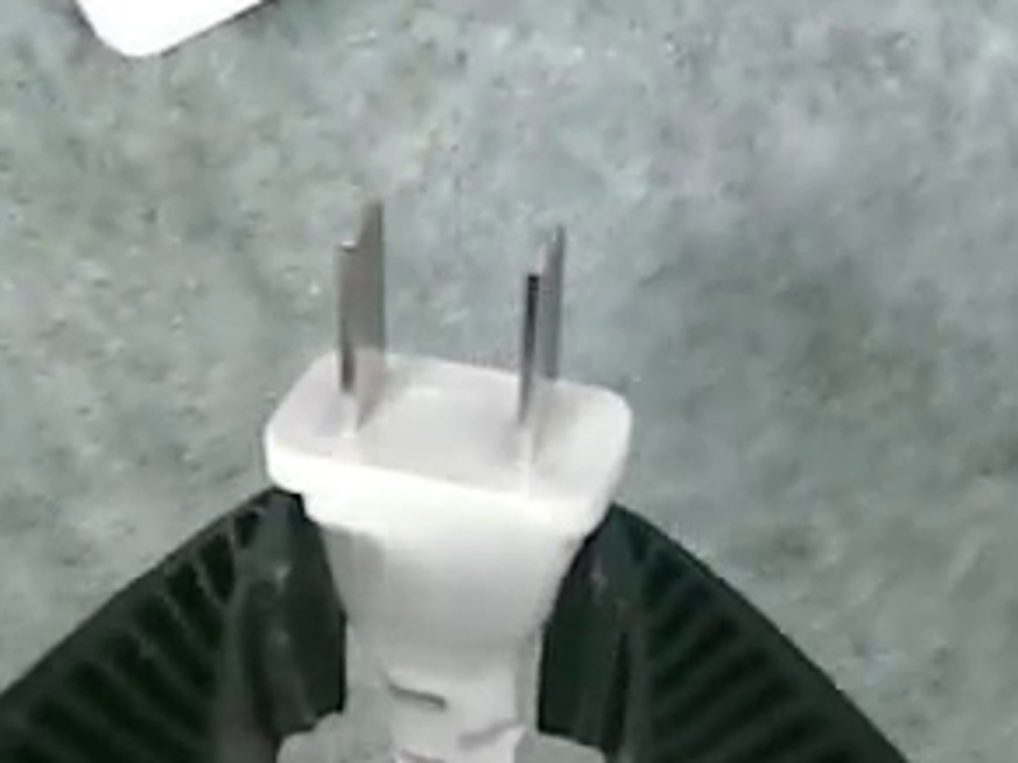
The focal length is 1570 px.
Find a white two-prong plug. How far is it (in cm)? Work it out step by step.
Location: (456, 481)
Edges: (268, 447), (572, 553)
Apparent size = √((572 − 268)² + (553 − 447)²) = 322 px
Real size ≈ 2.3 cm
Distance = focal length × real size ÷ apparent size = 1570 × 2.3 ÷ 322 = 11.2 cm
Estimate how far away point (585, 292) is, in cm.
17.3
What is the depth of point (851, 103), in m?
0.165
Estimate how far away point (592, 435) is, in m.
0.116
